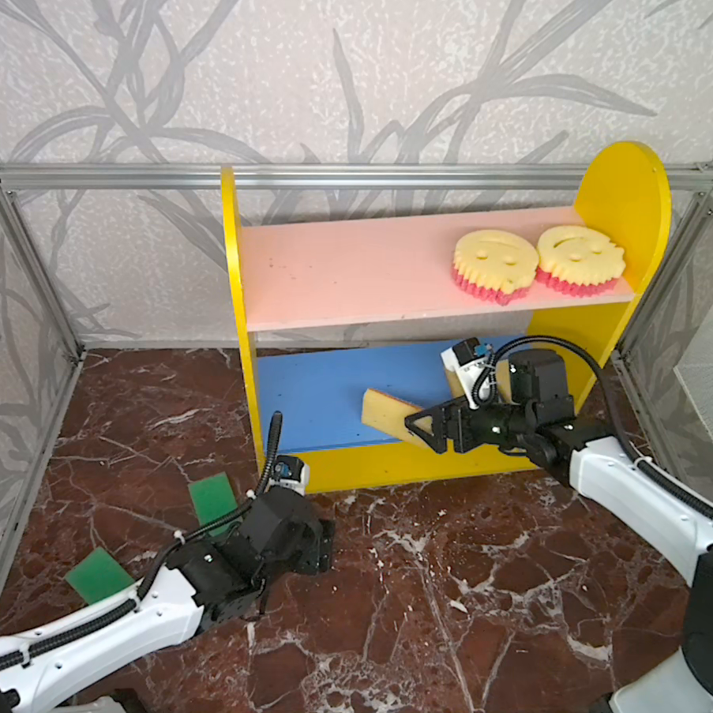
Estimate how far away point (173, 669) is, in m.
0.828
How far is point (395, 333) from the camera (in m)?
1.264
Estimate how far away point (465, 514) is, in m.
0.990
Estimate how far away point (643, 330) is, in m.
1.205
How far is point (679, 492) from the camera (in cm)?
52.9
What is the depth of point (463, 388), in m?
0.785
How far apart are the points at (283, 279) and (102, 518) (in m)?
0.538
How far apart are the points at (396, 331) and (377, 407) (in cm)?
41.9
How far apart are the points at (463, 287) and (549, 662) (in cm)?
55.1
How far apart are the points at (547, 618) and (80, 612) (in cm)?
67.9
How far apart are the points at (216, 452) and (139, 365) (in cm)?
28.9
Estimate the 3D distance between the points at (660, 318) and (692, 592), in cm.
85.5
